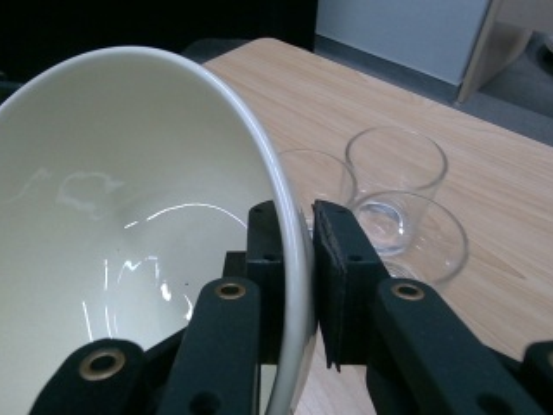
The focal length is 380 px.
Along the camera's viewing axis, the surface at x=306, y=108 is 0.476m out.
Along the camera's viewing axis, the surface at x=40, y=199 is 0.155m out.
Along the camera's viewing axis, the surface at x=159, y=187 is 0.166m out.
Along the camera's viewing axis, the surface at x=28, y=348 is 0.141m out.
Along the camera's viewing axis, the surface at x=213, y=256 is 0.158m out.
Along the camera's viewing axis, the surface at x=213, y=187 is 0.160m out.
